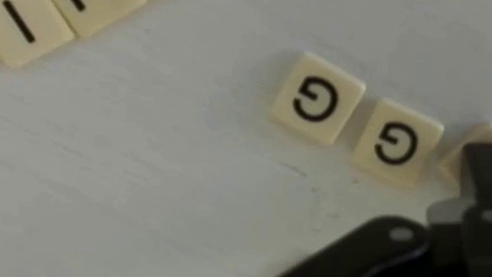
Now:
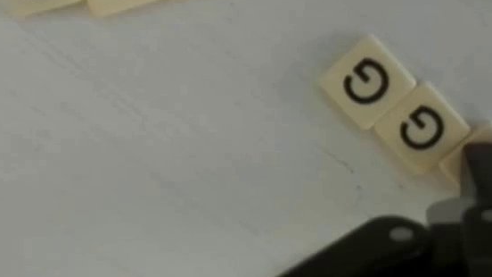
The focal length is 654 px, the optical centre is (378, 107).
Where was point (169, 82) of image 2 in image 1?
[102, 121]
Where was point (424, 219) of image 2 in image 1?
on the gripper
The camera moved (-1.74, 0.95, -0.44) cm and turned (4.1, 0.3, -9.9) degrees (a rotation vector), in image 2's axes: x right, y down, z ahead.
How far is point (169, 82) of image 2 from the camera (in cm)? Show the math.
In image 1: (102, 121)
Lens distortion: small
Without the rotation = (102, 121) rotated by (-4.1, -0.3, 9.9) degrees = (95, 120)
Parallax in x = 95 - 169 = -74 px
Pixels from centre = 95 - 378 = -283 px
Depth = (focal length * move right - pixels from centre * move ahead) / parallax = (654 * (-1.74) - (-283) * (-0.44)) / (-74) = (-1137.96 - 124.52) / (-74) = -1262.48 / (-74) = 17.1 cm
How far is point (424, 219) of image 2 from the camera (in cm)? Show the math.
In image 1: it moves with the camera, so can't triangulate
Estimated depth ~ 17.9 cm
